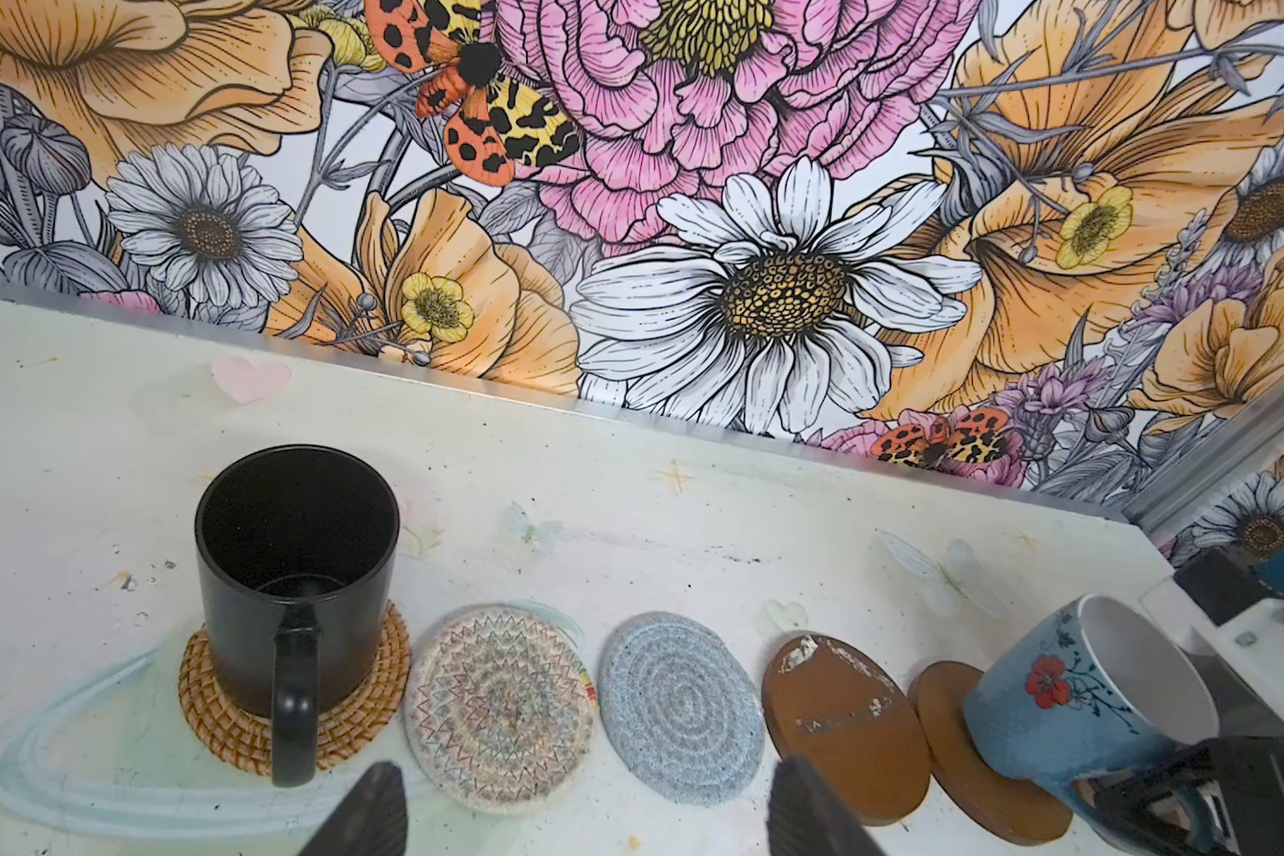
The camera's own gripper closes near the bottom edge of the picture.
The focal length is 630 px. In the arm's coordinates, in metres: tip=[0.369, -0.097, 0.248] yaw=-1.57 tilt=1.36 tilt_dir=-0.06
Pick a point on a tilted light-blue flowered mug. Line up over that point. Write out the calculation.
Tilted light-blue flowered mug: pixel (1076, 706)
Where the gripper would land: below the picture
Offset right in the picture ≈ 0.315 m
Offset up in the picture ≈ 0.133 m
Picture right, in the arm's axes = (cos(yaw), sin(yaw)) = (cos(-1.57), sin(-1.57)) = (0.001, -1.000)
Picture up, in the arm's axes = (-sin(yaw), cos(yaw)) = (1.000, 0.001)
Move = offset right × picture right + offset up × picture up = 0.315 × (0.001, -1.000) + 0.133 × (1.000, 0.001) = (0.133, -0.315) m
Goal = tip + move = (0.369, -0.097) + (0.133, -0.315) = (0.502, -0.412) m
Distance to move = √(0.133² + (-0.315)²) = 0.342 m
Already lined up (within 0.02 m)? 0.342 ≥ 0.02, so no
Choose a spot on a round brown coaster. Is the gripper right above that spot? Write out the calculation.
Round brown coaster: pixel (955, 739)
Where the gripper would land: below the picture
Offset right in the picture ≈ 0.320 m
Offset up in the picture ≈ 0.160 m
Picture right, in the arm's axes = (cos(yaw), sin(yaw)) = (cos(-1.57), sin(-1.57)) = (0.001, -1.000)
Picture up, in the arm's axes = (-sin(yaw), cos(yaw)) = (1.000, 0.001)
Move = offset right × picture right + offset up × picture up = 0.320 × (0.001, -1.000) + 0.160 × (1.000, 0.001) = (0.160, -0.320) m
Goal = tip + move = (0.369, -0.097) + (0.160, -0.320) = (0.529, -0.417) m
Distance to move = √(0.160² + (-0.320)²) = 0.358 m
Lined up (within 0.02 m)? 0.358 ≥ 0.02, so no
